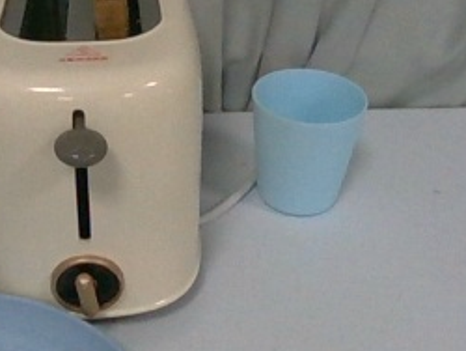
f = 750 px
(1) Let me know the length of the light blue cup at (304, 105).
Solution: 103 mm
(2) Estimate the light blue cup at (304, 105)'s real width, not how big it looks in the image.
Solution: 65 mm
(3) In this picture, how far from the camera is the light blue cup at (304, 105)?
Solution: 541 mm
